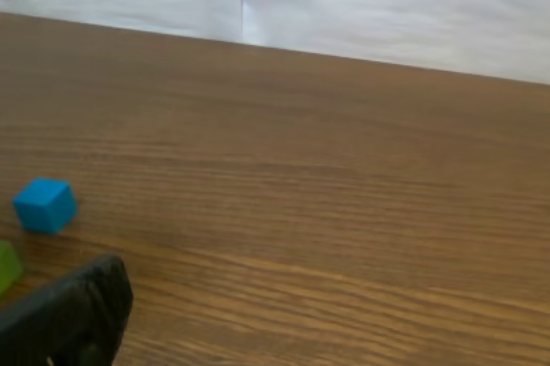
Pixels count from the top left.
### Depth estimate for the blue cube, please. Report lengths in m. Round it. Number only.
0.31

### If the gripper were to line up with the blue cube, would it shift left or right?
left

